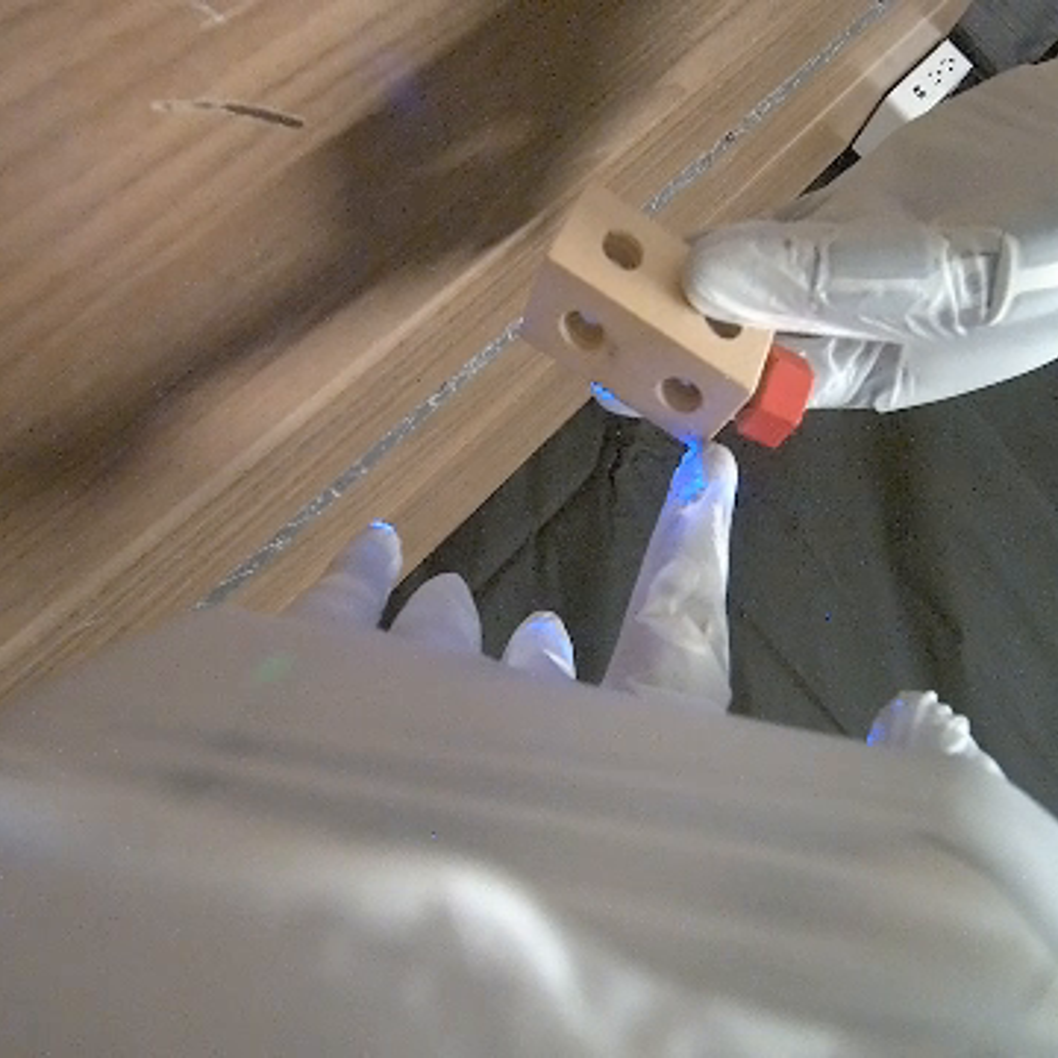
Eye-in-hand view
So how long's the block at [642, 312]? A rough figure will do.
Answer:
6 cm
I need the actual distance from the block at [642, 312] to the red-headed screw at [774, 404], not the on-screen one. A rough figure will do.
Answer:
4 cm
